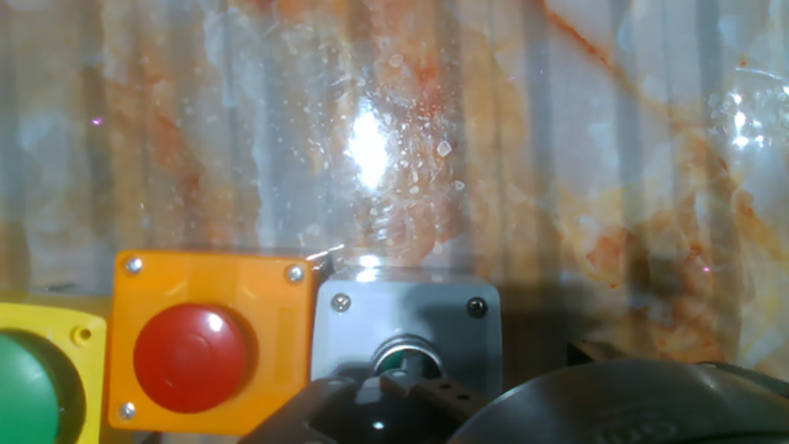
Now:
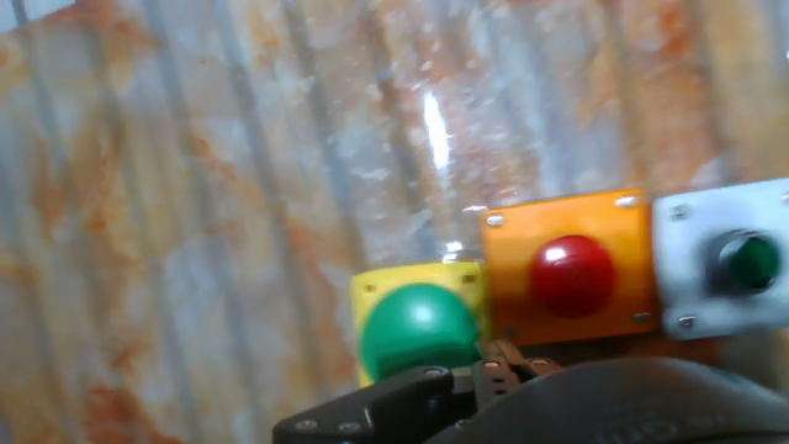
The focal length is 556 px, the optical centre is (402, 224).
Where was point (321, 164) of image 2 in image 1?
out of view
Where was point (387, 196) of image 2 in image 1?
[67, 206]
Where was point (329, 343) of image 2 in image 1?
out of view
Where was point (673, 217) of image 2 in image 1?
[335, 307]
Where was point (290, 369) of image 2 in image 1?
out of view
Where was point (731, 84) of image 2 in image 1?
[481, 161]
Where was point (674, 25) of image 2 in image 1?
[433, 82]
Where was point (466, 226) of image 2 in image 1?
hidden
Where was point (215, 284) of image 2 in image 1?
out of view
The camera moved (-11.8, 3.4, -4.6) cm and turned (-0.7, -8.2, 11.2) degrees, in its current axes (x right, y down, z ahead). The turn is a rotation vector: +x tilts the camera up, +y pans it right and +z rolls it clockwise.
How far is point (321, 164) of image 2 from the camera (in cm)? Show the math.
Match in image 1: out of view, so can't triangulate
Depth ≈ 35.8 cm
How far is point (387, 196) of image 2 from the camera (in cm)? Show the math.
Match in image 1: (67, 206)
Lens distortion: small
With the camera's turn undone = (67, 206) rotated by (0.7, 8.2, -11.2) degrees = (169, 254)
Shift in x = 169 − 387 = -218 px
Pixels from centre = 169 − 402 = -233 px
Depth = (focal length × move right − pixels from centre × move ahead) ÷ shift = (556 × (-11.8) − (-233) × (-4.6)) ÷ (-218) = (-6560.8 − 1071.8) ÷ (-218) = -7632.6 ÷ (-218) = 35.0 cm
